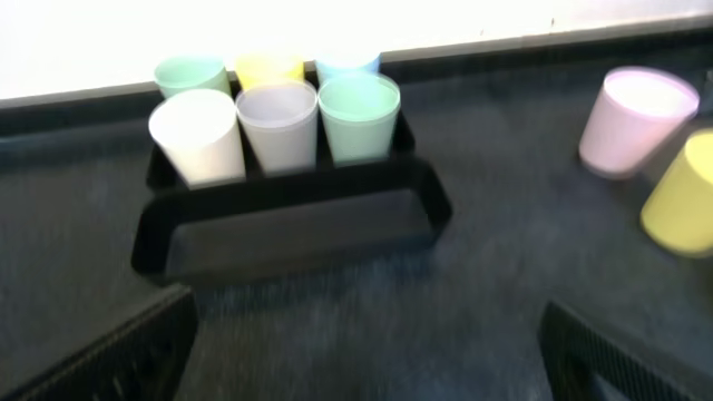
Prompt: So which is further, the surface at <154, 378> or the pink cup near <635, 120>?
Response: The pink cup near <635, 120>.

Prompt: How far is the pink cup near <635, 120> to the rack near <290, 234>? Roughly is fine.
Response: 33 cm.

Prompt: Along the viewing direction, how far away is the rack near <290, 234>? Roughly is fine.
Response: 34 cm.

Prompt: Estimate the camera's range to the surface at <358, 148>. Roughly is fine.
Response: 34 cm.

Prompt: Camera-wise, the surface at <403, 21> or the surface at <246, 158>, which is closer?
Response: The surface at <246, 158>.

